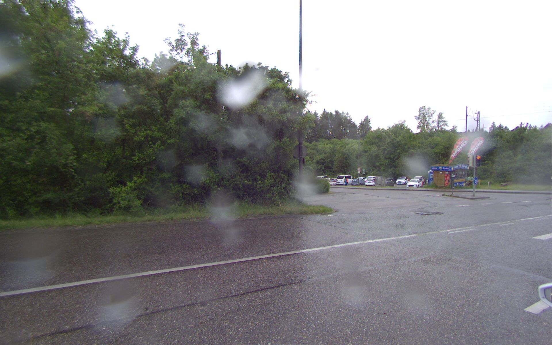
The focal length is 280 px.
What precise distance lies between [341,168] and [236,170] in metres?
64.9

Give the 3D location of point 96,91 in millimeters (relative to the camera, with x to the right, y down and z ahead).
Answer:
(-5516, -2423, 8575)

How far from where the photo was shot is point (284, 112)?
10.4 metres

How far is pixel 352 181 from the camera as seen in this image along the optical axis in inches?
2039

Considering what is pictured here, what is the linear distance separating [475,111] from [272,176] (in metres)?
83.1

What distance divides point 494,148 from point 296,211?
194 ft

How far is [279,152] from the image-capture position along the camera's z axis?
11727 millimetres

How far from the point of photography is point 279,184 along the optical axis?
12784mm

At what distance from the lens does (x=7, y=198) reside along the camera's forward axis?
8256 millimetres

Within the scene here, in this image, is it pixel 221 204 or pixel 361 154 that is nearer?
pixel 221 204

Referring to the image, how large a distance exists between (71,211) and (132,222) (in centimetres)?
249

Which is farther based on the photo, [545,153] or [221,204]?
[545,153]

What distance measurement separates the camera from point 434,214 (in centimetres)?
1107

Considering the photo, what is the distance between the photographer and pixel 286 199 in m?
11.9

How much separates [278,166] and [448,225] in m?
6.40

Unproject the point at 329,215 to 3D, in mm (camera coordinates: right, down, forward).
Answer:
(1854, 1433, 10303)

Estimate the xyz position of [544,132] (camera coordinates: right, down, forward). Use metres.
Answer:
(49.91, -7.49, 53.06)

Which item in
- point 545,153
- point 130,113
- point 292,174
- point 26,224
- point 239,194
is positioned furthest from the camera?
point 545,153

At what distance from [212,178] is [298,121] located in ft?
12.5

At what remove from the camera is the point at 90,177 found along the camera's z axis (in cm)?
863

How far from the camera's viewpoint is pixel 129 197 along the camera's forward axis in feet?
28.6

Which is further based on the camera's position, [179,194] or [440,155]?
[440,155]

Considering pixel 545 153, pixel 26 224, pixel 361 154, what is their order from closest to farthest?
pixel 26 224 → pixel 545 153 → pixel 361 154
